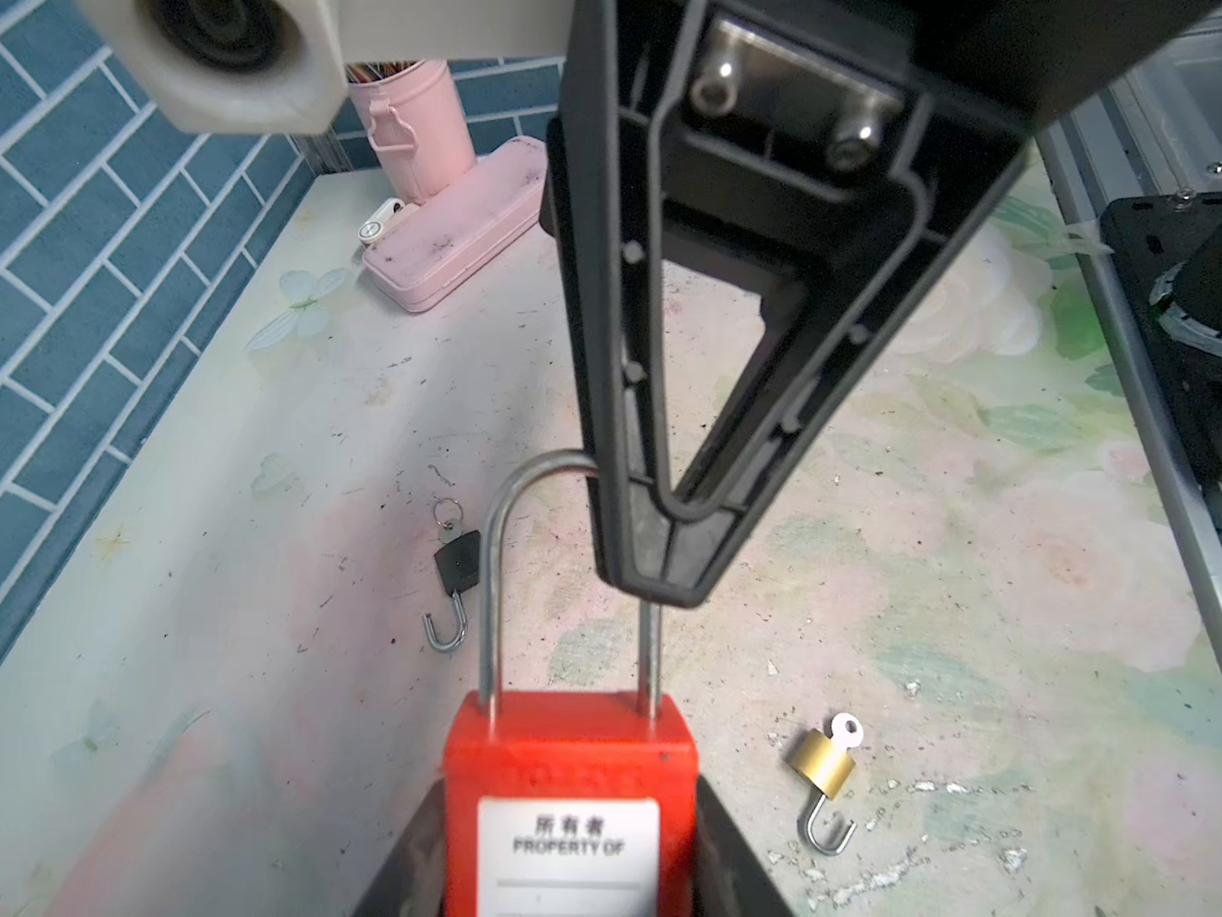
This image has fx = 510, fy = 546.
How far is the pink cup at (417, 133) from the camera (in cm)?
45.7
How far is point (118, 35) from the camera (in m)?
0.075
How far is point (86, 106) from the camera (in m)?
0.424
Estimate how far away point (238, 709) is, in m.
0.317
